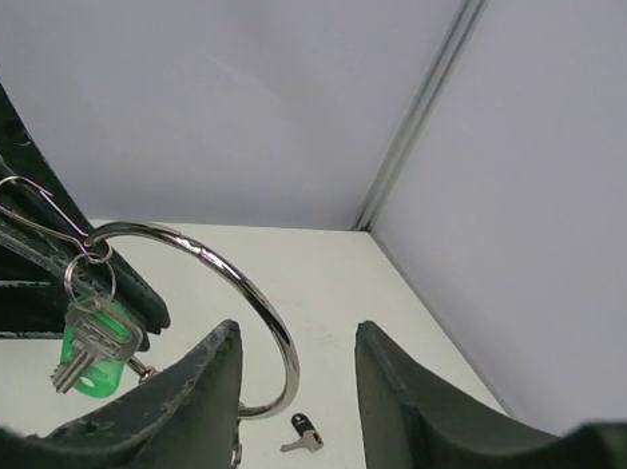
* **L/R offset to the key at [107, 334] (cm):** left: 6.1
* **gripper advance to level with the key at [107, 334] (cm):** 0.8
* **the green tag offset left or right (cm):** left: 6.8
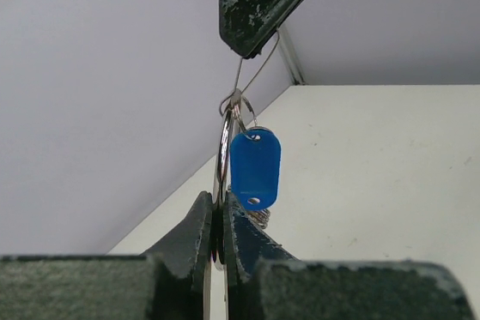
* **L/R offset to the blue tag (cm):** right: 1.5
* **gripper advance to level with the blue tag (cm):** 1.4
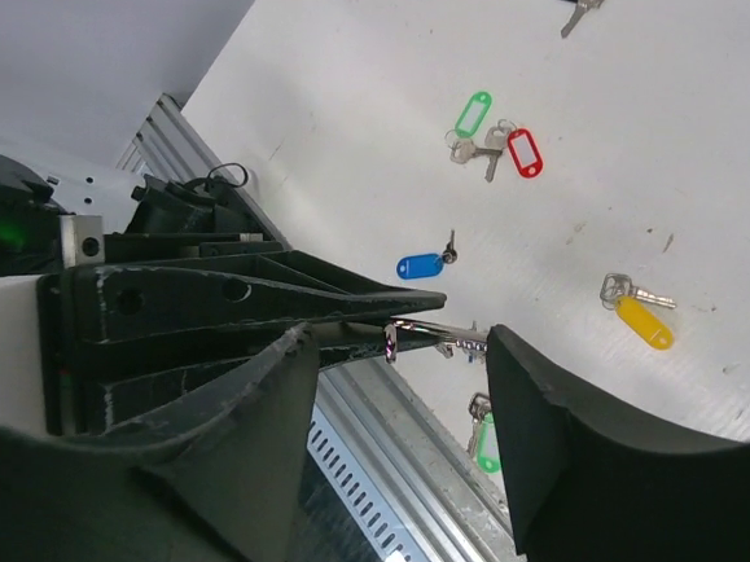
* **L/R offset to the red tag at [525, 153] (cm):** right: 10.5
* **gripper advance to level with the green key tag at [478, 105] (cm):** 34.7
